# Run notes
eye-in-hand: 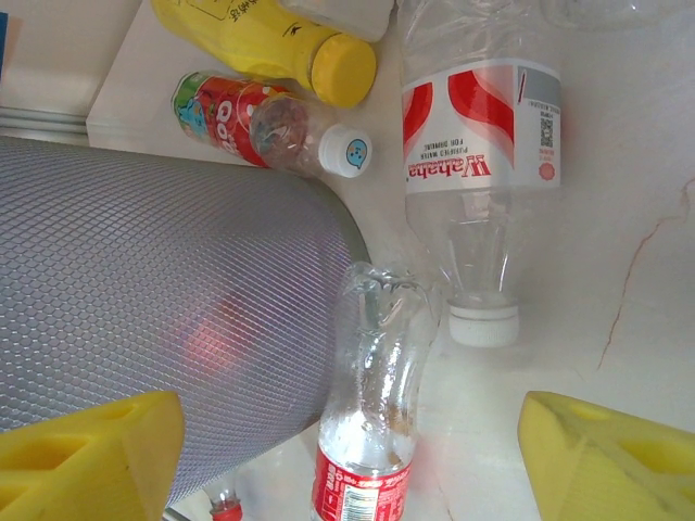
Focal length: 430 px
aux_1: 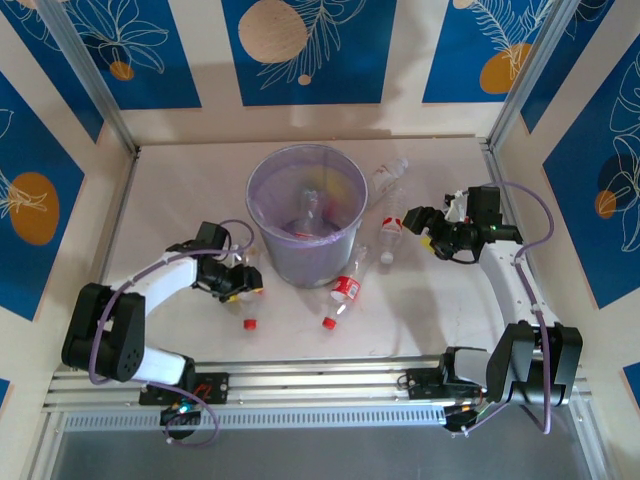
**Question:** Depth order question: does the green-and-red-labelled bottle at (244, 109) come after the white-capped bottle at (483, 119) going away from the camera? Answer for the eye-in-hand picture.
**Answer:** Yes.

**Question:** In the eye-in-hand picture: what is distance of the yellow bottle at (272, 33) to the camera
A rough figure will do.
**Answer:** 11 inches.

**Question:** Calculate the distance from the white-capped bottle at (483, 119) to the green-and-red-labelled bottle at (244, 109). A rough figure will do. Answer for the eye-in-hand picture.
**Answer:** 7 inches.

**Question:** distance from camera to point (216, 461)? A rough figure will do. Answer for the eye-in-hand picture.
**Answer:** 9 inches.

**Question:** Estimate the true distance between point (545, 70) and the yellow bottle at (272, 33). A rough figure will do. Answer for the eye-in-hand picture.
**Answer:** 7 inches.

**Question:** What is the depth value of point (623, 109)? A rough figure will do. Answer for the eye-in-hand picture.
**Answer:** 7 inches.

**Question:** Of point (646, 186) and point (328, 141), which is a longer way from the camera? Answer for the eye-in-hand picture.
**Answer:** Point (328, 141).

